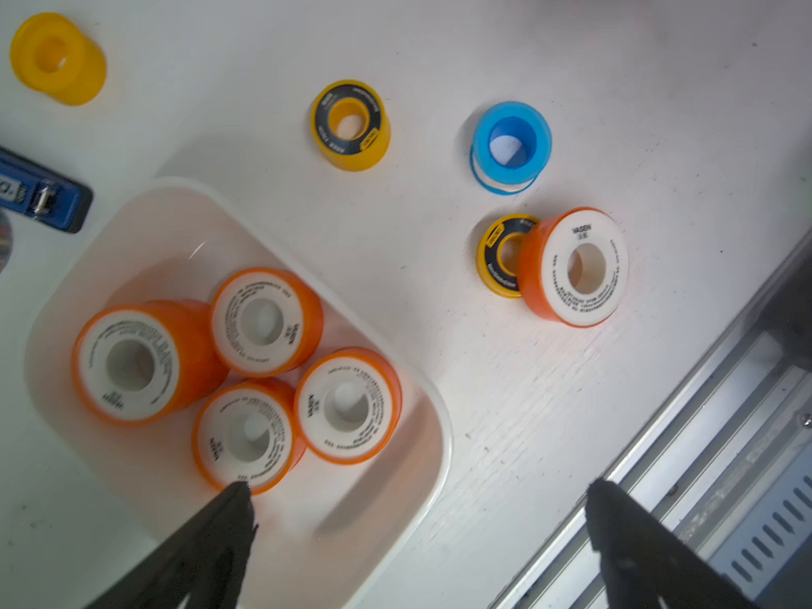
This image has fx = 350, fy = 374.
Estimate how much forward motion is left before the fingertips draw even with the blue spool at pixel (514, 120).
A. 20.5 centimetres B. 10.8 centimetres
A
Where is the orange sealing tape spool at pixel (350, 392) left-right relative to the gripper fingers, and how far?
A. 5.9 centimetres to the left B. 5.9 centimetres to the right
A
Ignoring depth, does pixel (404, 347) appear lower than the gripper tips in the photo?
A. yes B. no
B
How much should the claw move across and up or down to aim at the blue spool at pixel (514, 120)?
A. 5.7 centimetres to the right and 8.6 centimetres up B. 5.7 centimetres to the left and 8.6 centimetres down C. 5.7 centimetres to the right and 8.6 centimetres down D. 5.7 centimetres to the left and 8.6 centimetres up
A
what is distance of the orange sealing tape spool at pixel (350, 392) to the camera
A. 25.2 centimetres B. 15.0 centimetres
A
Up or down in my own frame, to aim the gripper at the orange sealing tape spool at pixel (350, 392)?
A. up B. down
B
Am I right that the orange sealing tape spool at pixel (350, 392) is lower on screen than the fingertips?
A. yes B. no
B
